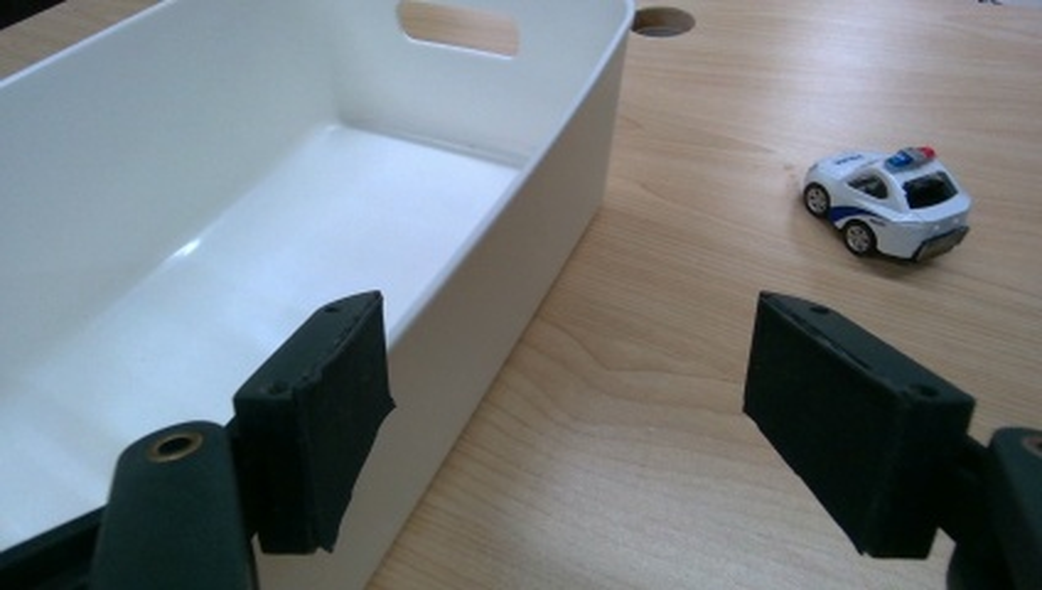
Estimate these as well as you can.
Splitting the image down the middle and listing items per half, on which half's list, left or right, does the white bin located at (269, 158) appear?
left
To slide the white bin located at (269, 158) toward the centre of the photo, which side of it should I push, right or left?
left
